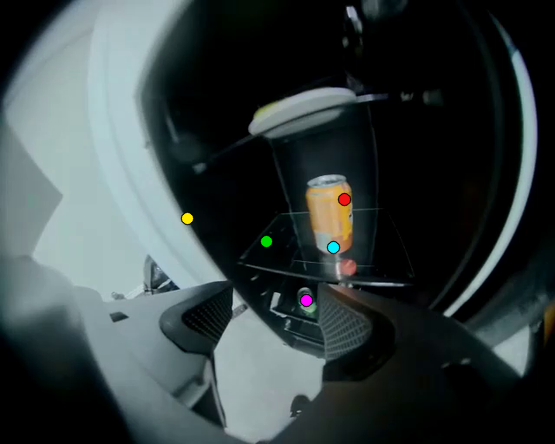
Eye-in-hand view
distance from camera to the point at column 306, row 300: 44.4 cm
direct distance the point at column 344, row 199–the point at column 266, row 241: 23.5 cm
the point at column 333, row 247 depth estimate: 20.0 cm
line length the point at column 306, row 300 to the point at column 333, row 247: 35.6 cm
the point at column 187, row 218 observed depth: 19.4 cm
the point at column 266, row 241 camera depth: 35.1 cm
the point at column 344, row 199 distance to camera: 17.1 cm
